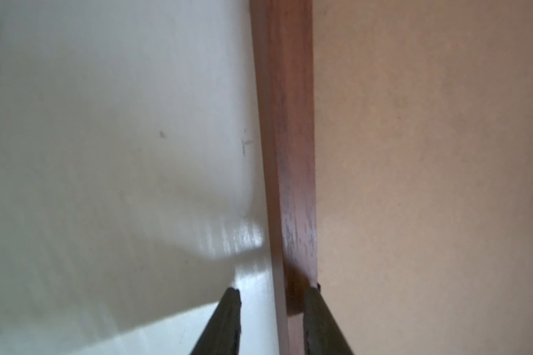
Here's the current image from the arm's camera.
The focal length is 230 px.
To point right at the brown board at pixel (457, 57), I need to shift 9.2 centimetres right and 8.5 centimetres up.
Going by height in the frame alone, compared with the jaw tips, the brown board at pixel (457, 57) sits higher.
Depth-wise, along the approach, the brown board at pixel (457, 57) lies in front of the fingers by 5.9 centimetres.
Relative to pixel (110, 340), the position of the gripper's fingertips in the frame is higher.
